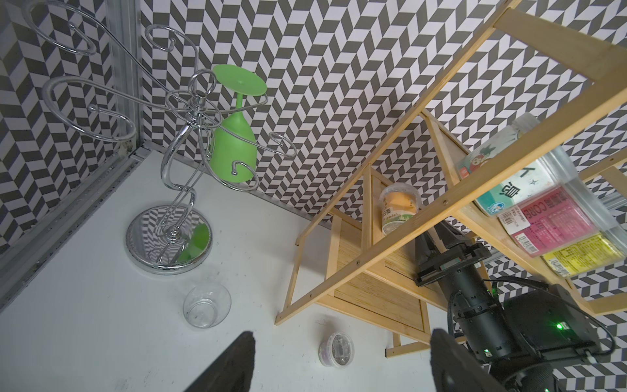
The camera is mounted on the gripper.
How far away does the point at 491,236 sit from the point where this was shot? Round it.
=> about 23 centimeters
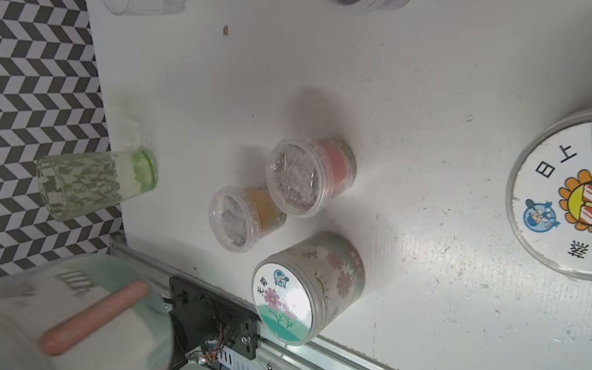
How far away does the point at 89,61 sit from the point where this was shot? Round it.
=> about 66 centimeters
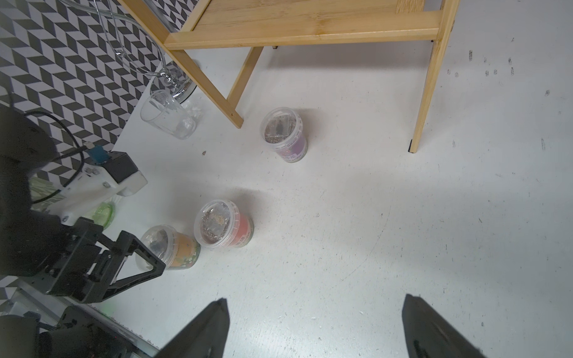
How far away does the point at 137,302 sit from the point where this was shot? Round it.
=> about 36 centimeters
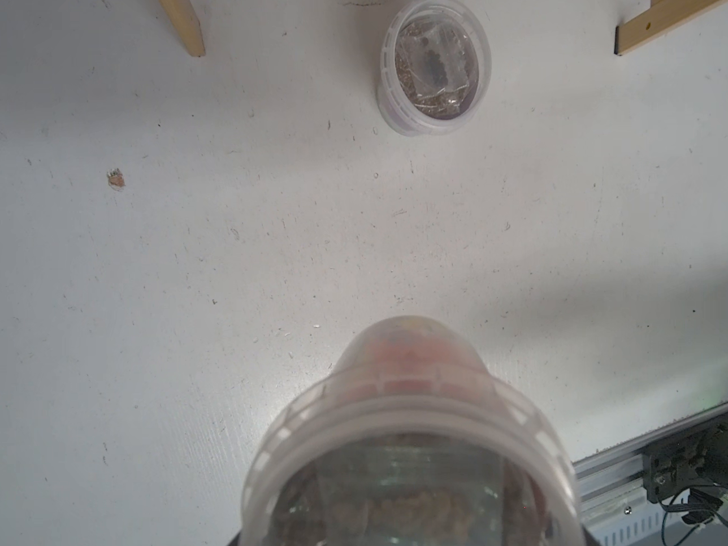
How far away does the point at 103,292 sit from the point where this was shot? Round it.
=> about 27 centimeters
